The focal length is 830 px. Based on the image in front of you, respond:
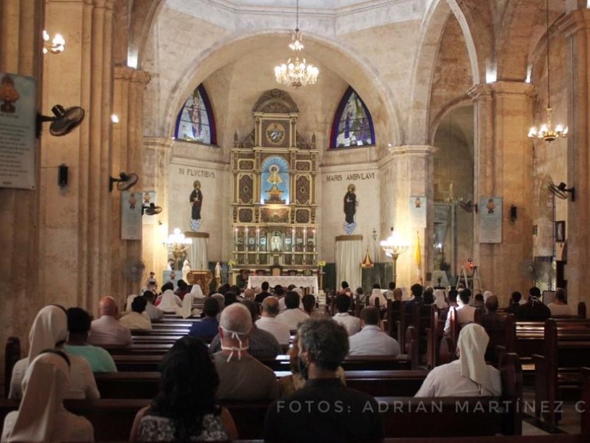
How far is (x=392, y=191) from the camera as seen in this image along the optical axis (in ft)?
94.8

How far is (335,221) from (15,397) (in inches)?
1135

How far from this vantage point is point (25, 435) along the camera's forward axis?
11.7 feet

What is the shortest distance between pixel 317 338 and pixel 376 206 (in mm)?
28705

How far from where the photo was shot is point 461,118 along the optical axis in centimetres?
3225

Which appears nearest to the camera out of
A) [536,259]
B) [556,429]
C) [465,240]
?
[556,429]

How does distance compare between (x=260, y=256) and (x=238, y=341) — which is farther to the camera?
(x=260, y=256)

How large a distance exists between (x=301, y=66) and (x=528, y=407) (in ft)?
58.2

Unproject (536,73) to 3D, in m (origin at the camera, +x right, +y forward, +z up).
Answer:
(7.57, 25.73, 4.63)

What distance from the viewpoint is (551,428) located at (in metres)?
7.30

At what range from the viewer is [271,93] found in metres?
33.2

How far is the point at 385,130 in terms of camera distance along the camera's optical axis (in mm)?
29936

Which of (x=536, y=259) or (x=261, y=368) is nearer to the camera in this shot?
(x=261, y=368)

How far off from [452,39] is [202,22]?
27.5ft

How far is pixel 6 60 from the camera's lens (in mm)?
7587

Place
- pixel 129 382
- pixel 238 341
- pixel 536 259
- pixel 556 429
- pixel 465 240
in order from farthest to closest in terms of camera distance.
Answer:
pixel 465 240, pixel 536 259, pixel 556 429, pixel 129 382, pixel 238 341

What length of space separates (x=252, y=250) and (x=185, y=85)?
7605 millimetres

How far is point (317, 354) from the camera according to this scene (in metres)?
3.54

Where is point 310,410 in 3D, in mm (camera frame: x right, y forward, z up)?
(64, 3402, -780)

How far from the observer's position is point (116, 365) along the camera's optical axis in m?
6.84

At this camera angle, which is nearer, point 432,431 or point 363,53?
point 432,431

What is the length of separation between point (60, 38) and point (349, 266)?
22329 millimetres

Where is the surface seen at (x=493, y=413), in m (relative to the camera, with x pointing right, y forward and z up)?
(1.23, 5.09, -1.19)
